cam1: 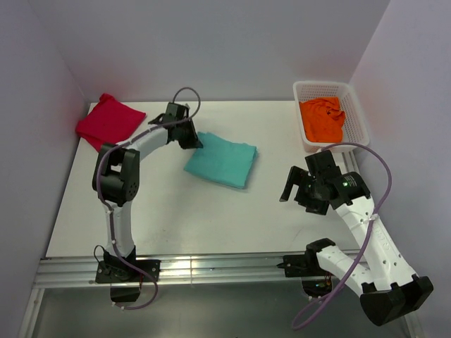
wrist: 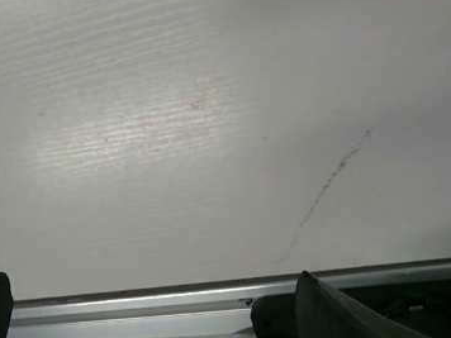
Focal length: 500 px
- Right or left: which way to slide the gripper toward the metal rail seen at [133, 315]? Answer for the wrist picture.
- left
